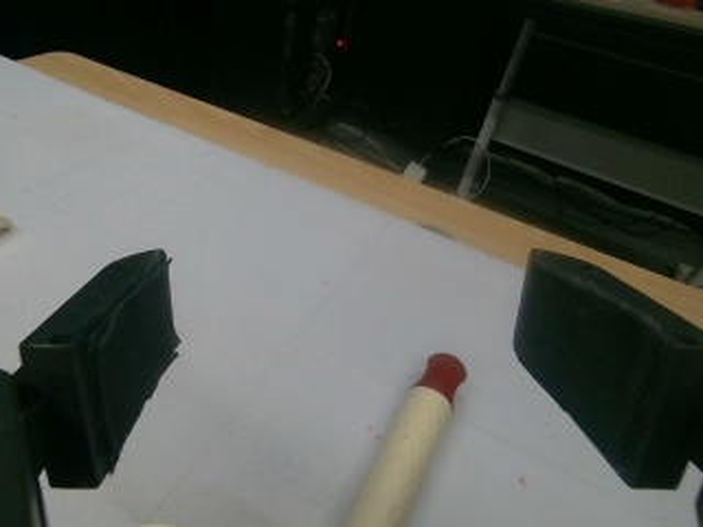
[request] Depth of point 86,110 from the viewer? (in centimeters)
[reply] Roughly 44.1 cm.
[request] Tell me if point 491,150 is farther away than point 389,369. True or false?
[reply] True.
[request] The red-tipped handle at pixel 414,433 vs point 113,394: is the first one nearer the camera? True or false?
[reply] False.
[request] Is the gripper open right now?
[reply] Yes, the two jaws are spread apart.
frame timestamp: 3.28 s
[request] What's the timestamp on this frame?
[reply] 3.28 s
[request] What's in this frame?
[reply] A wrist camera view of two dark gripper jaws over a white tabletop with a wooden edge, a pale rod with a red end between them, and cables and a metal frame in the dark background.
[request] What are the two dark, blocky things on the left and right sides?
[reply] The gripper's jaws
